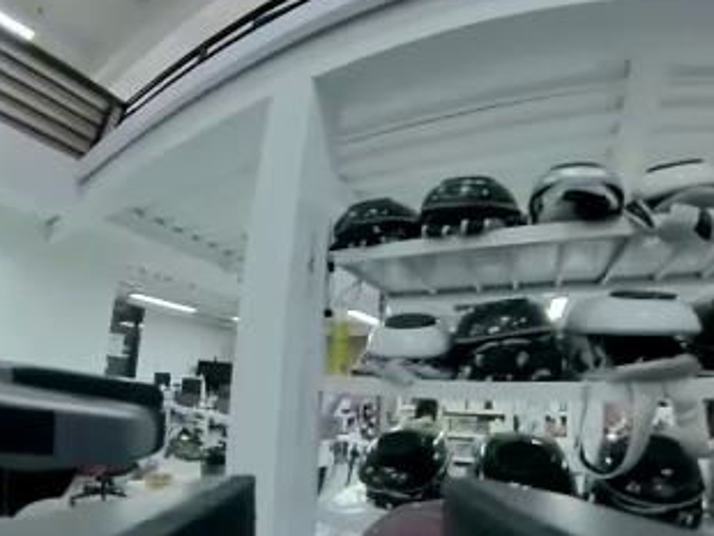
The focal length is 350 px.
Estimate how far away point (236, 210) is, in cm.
291.9
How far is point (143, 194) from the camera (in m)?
2.216
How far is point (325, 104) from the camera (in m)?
1.364
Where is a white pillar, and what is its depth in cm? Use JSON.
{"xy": [279, 332], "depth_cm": 106.6}
